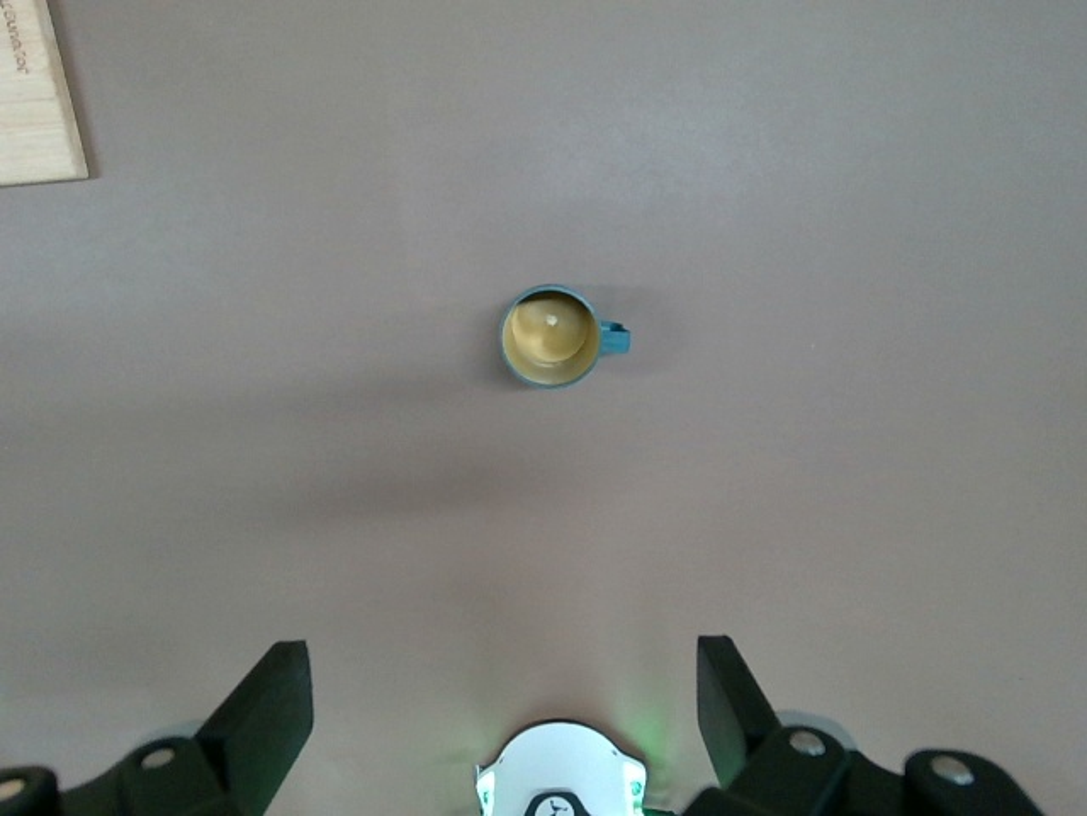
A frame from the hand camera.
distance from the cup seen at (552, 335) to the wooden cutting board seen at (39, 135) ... 0.481 m
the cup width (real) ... 0.097 m
